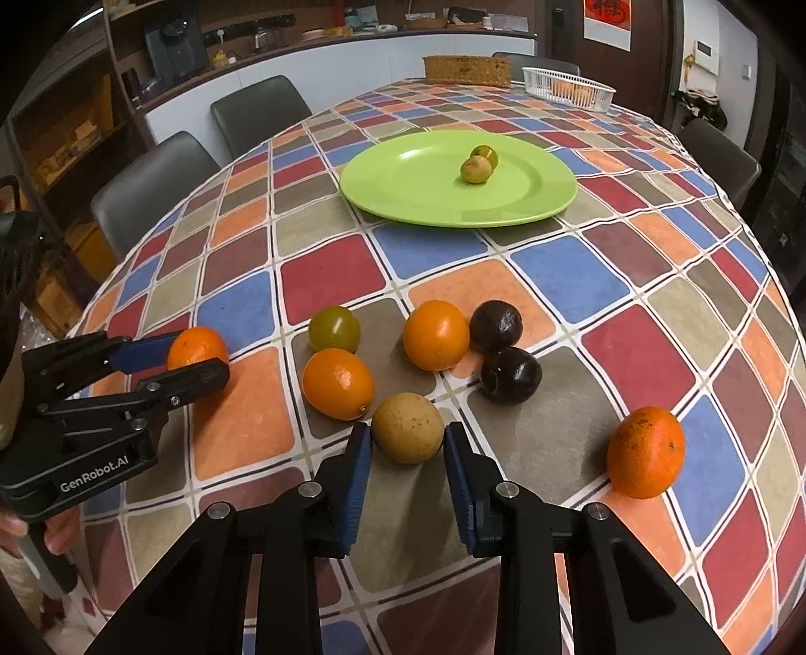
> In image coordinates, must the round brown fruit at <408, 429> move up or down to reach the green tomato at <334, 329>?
Up
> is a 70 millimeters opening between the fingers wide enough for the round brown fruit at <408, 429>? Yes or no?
Yes
